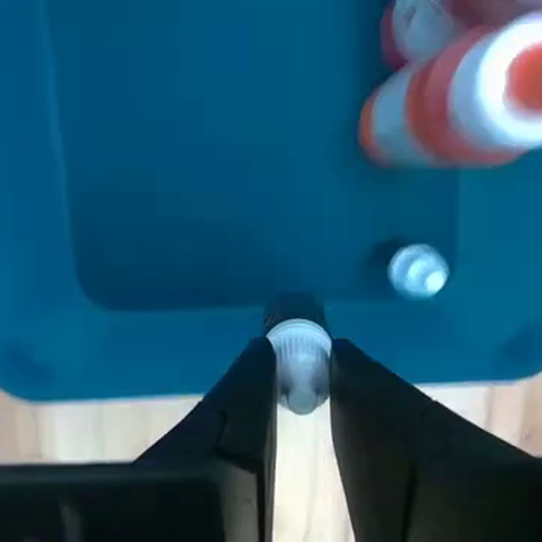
1. The loose small bottle at (x=419, y=271) width (inches)?
0.8
2. Which sits closer to the camera, the small white-capped food coloring bottle at (x=295, y=362) or the loose small bottle at (x=419, y=271), in this frame?
small white-capped food coloring bottle
